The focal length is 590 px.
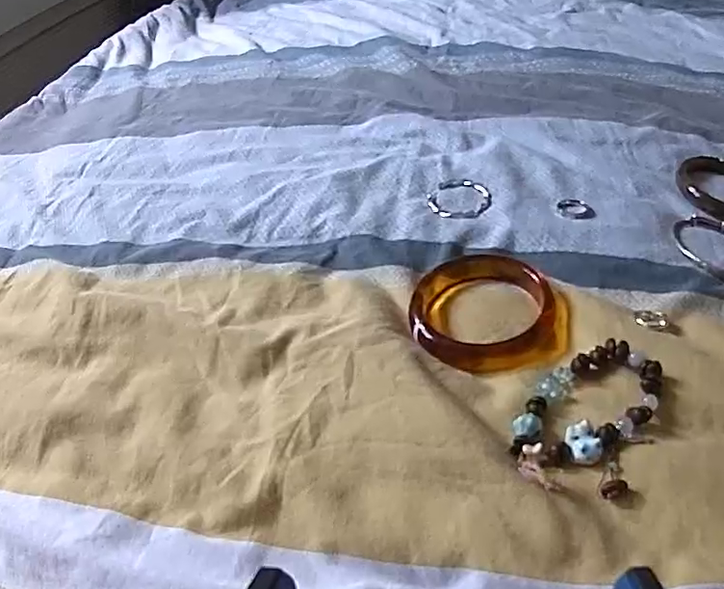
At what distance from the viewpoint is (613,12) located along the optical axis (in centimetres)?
80.3

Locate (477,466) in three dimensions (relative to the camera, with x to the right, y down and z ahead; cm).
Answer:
(4.6, 6.8, 22.6)

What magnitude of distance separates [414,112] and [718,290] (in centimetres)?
30.7

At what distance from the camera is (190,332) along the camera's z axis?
1.056 ft

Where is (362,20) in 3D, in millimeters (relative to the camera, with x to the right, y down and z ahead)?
(-13, -406, 809)

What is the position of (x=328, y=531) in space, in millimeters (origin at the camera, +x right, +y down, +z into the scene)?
(-15, 92, 220)

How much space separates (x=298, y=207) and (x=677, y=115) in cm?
34.0

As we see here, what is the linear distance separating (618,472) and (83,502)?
0.798 feet

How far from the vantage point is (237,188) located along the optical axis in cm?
43.8

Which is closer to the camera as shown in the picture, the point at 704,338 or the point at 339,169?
the point at 704,338

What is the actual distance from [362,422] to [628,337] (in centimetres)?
13.5

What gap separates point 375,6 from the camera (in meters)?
0.873

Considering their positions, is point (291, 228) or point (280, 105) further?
point (280, 105)

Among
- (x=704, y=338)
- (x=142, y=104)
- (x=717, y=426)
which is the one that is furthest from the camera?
(x=142, y=104)

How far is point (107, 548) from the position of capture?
226 millimetres

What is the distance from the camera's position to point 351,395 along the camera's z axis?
0.875 ft

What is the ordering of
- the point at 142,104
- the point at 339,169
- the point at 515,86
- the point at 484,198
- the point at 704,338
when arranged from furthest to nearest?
the point at 142,104 > the point at 515,86 > the point at 339,169 > the point at 484,198 > the point at 704,338

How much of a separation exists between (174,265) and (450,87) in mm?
324

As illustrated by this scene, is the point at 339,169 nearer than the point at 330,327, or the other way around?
the point at 330,327

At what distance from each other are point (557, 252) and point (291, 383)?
0.552ft

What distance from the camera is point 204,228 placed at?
1.318ft

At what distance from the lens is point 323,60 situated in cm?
67.5

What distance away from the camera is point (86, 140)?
59.1 centimetres
